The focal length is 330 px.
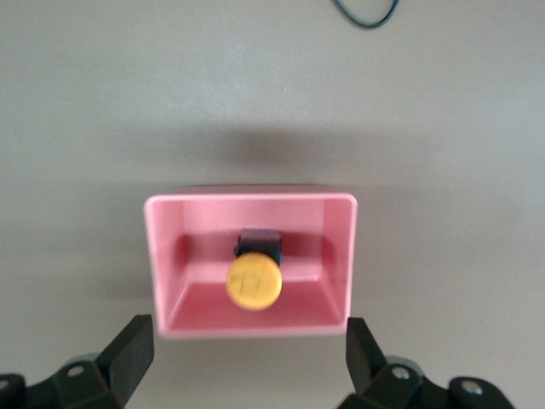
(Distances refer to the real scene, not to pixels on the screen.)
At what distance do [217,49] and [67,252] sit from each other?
0.223 meters

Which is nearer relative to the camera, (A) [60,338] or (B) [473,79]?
(B) [473,79]

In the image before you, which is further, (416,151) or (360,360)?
(416,151)

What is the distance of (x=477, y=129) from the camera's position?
29.2cm

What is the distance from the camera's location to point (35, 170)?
0.279 meters

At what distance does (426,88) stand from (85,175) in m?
0.303

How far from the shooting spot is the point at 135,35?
259mm

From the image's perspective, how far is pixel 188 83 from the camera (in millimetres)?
270

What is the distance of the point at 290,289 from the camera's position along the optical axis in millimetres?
306

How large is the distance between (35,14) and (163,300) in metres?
0.239

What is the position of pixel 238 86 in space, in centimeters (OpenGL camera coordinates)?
(-3.0, 9.9, -27.2)

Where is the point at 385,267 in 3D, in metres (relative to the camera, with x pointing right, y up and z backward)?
(0.108, -0.061, -0.320)

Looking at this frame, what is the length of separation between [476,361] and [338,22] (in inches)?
14.53

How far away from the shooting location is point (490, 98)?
0.940ft

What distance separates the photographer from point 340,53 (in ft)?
0.888

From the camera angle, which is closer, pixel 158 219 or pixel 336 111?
pixel 158 219

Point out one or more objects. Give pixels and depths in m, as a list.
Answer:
- box [163,256]: 0.240 m
- button [253,283]: 0.225 m

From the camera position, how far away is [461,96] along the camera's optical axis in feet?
0.935
